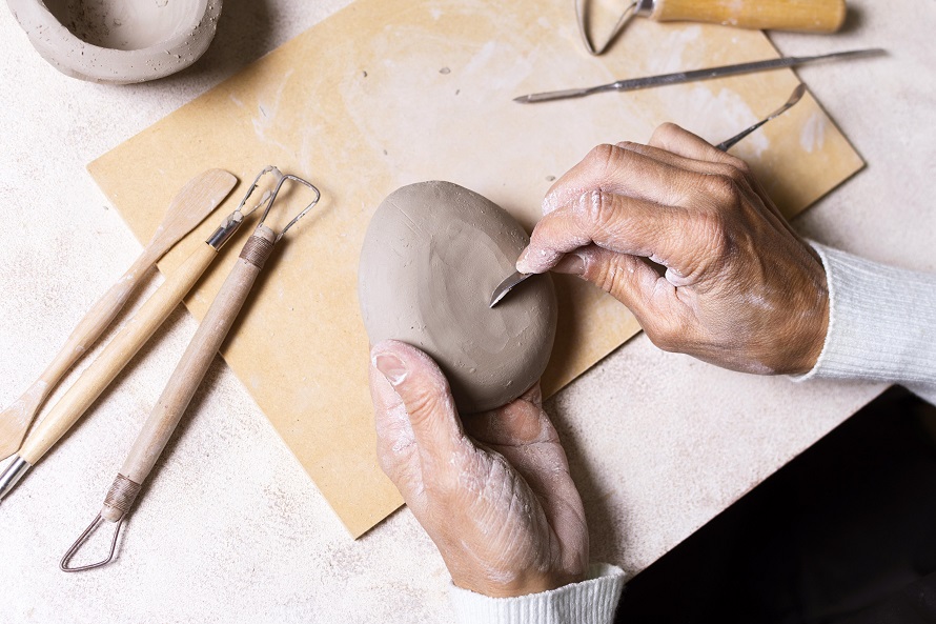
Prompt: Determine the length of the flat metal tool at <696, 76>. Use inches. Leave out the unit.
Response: 6.9

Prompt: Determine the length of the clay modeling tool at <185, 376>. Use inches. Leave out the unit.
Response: 7.5

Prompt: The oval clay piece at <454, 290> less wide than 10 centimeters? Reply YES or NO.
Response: YES.

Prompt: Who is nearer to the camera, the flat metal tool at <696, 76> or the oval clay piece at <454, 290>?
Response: oval clay piece

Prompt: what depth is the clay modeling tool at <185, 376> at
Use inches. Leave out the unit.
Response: 17.1

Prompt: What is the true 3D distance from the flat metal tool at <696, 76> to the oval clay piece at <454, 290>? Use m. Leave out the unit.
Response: 0.166

